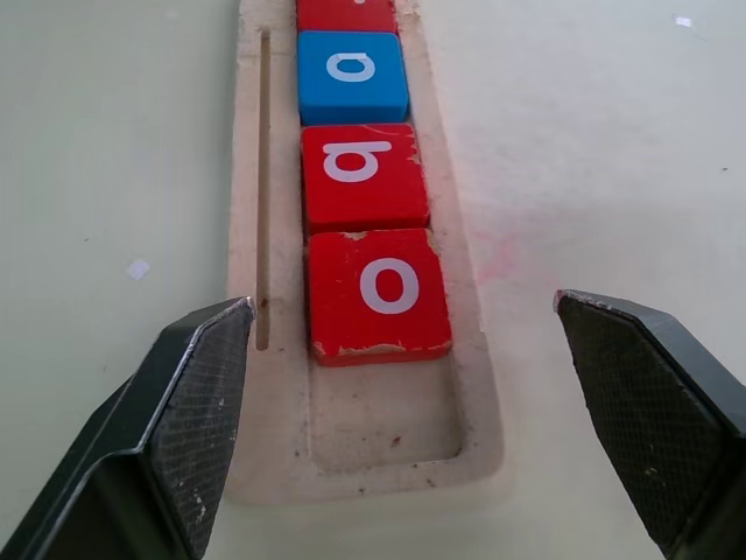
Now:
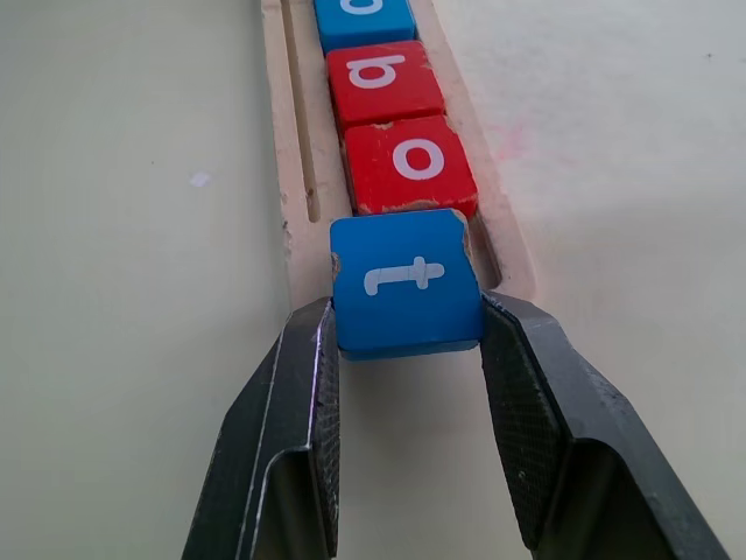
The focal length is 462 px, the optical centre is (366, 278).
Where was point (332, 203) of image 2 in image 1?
[285, 327]
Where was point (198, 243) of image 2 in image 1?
[126, 353]
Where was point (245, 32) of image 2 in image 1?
[215, 80]
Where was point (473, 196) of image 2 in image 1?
[447, 343]
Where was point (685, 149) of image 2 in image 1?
[689, 287]
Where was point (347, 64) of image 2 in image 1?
[324, 147]
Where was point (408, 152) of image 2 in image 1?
[379, 274]
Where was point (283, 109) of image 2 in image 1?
[245, 191]
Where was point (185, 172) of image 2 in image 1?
[122, 257]
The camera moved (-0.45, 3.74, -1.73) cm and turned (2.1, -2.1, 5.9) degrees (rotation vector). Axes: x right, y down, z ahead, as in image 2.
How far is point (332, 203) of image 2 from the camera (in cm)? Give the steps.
In image 1: (285, 327)
Lens distortion: small
With the camera's turn undone = (285, 327) rotated by (-2.1, 2.1, -5.9) degrees = (308, 351)
Shift in y = 351 − 203 = 148 px
Pixels from centre = 351 − 278 = 73 px
Depth = (focal length × move down − pixels from centre × move ahead) / shift = (462 × 3.74 − 73 × (-1.73)) / 148 = (1727.88 − (-126.29)) / 148 = 1854.17 / 148 = 12.5 cm
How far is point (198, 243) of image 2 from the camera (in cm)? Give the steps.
In image 1: (126, 353)
Lens distortion: small
With the camera's turn undone = (126, 353) rotated by (-2.1, 2.1, -5.9) degrees = (155, 392)
Shift in y = 392 − 243 = 149 px
Pixels from centre = 392 − 278 = 114 px
Depth = (focal length × move down − pixels from centre × move ahead) / shift = (462 × 3.74 − 114 × (-1.73)) / 149 = (1727.88 − (-197.22)) / 149 = 1925.1 / 149 = 12.9 cm
